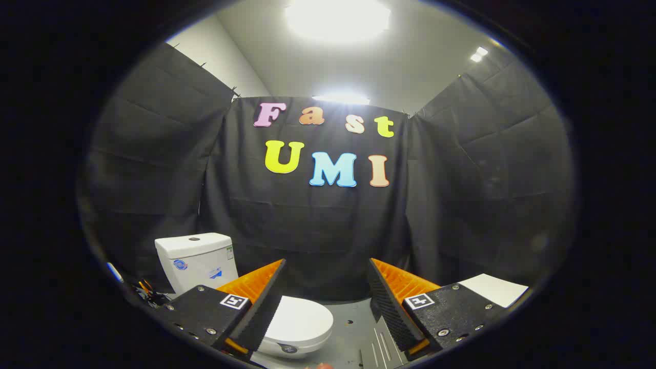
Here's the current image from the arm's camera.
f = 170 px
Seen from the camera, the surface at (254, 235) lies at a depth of 1.08 metres.
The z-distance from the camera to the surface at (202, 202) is 1.06 metres.
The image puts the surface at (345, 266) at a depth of 1.07 metres.
